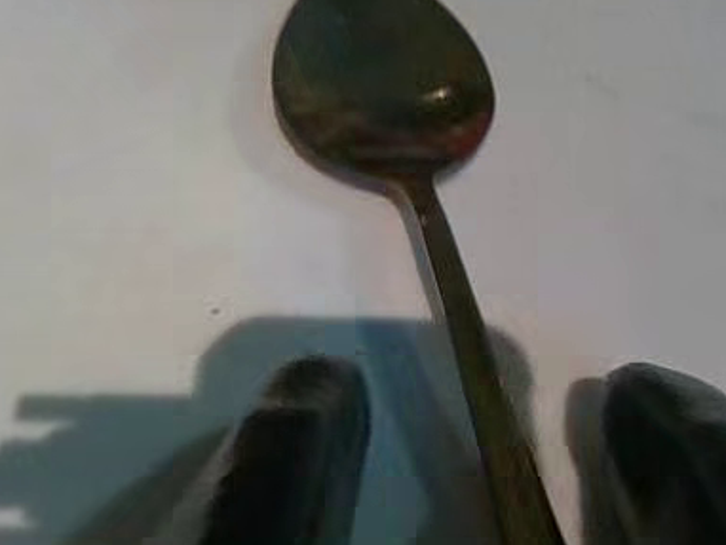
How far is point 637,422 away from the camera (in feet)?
0.287

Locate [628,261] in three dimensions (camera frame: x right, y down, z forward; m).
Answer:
(0.046, -0.002, 0.130)

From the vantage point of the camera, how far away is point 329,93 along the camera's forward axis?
0.145 metres

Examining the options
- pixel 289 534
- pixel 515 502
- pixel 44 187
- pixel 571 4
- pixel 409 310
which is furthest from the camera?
pixel 571 4

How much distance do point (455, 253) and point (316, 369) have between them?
38 mm

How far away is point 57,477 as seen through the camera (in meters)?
0.111

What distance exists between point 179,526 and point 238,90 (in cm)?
11.0

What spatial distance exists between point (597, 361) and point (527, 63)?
0.248ft

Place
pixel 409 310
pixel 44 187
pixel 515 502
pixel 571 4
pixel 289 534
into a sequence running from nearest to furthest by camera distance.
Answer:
pixel 289 534, pixel 515 502, pixel 409 310, pixel 44 187, pixel 571 4

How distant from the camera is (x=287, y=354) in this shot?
0.400 feet

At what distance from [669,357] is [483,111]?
0.057m

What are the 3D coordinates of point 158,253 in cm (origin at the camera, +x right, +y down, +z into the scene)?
(-3.5, -0.3, 13.7)

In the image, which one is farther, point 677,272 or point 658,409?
point 677,272

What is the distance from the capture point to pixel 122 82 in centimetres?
16.6

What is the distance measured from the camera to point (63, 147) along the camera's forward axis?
0.156m

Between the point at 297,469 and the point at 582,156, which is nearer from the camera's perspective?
the point at 297,469

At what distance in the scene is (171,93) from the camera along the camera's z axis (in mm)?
163

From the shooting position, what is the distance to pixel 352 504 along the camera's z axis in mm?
98

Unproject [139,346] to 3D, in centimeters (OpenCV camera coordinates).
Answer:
(-3.5, 1.2, 12.5)

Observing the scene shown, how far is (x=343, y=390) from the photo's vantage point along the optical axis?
9.6cm

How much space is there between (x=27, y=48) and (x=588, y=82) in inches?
4.77

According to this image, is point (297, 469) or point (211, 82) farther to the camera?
point (211, 82)

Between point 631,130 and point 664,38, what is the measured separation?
1.33 inches
